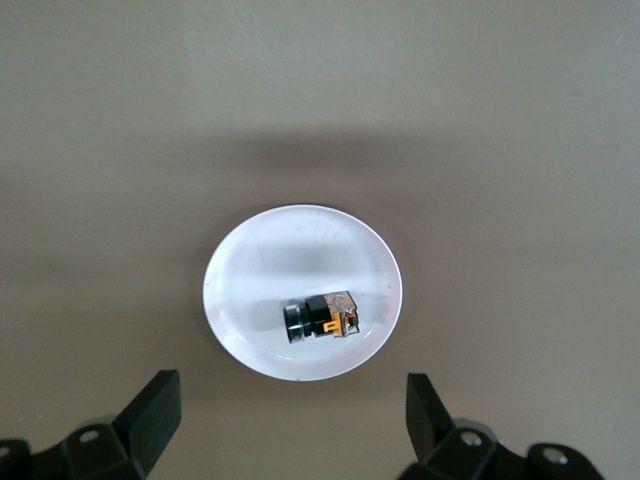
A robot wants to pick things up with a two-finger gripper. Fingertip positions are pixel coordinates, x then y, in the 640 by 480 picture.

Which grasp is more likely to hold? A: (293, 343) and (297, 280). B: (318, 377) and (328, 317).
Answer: A

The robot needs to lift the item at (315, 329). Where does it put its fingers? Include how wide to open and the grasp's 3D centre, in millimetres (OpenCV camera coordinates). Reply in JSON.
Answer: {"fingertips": [[291, 282], [349, 337]], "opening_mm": 85, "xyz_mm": [-1, 67, 377]}

